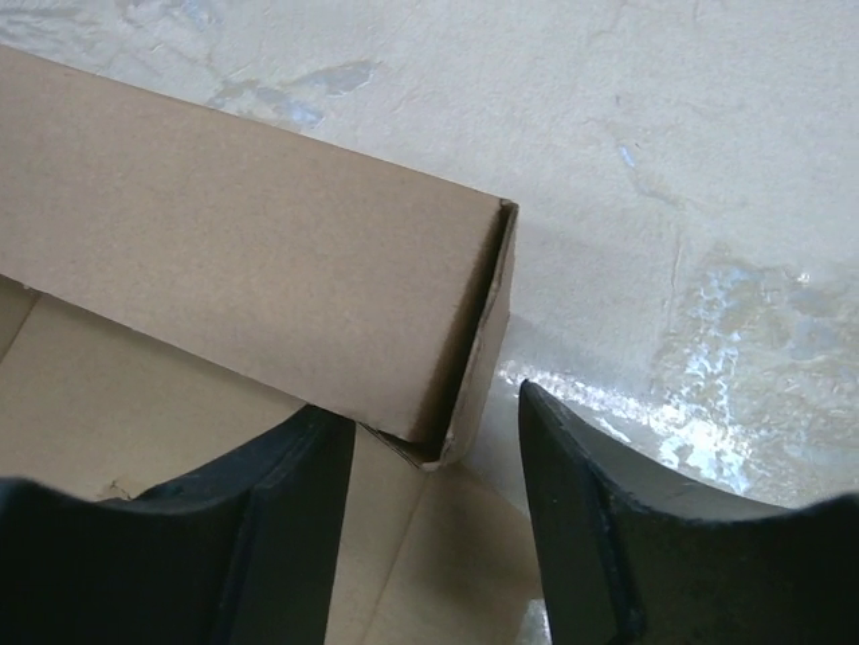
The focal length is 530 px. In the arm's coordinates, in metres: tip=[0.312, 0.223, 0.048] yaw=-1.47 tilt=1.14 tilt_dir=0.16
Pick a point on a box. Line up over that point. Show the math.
Box: pixel (338, 276)
Where the gripper would land: (435, 394)
Error right in the picture ~ -0.011 m
Error up in the picture ~ 0.014 m
Picture right, in the arm's axes = (cos(yaw), sin(yaw)) = (cos(-1.47), sin(-1.47)) = (0.101, -0.995)
Picture up, in the arm's axes = (-sin(yaw), cos(yaw)) = (0.995, 0.101)
Move = error right * picture right + error up * picture up = -0.011 * (0.101, -0.995) + 0.014 * (0.995, 0.101) = (0.013, 0.012) m
Target = tip + move = (0.312, 0.223) + (0.013, 0.012) = (0.325, 0.235) m
Distance to move = sqrt(0.013**2 + 0.012**2) = 0.018 m
Already lined up (within 0.02 m)? 0.018 < 0.02, so yes
